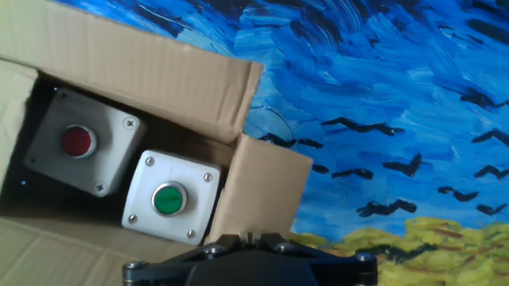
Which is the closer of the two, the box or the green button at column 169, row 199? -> box
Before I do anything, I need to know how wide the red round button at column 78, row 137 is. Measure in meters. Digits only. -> 0.026
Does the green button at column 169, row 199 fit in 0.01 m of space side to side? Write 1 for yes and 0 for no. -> 0
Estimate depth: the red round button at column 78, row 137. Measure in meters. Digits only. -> 0.294
